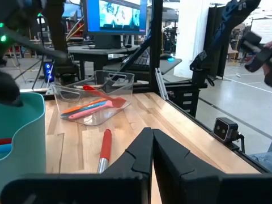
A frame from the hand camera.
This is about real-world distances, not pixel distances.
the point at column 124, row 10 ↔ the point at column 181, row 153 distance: 126.1cm
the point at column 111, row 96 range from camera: 57.2cm
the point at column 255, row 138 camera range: 200.1cm
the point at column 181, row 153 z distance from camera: 7.3cm
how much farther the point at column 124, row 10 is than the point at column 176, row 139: 72.8cm
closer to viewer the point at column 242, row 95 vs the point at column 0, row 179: the point at column 0, row 179
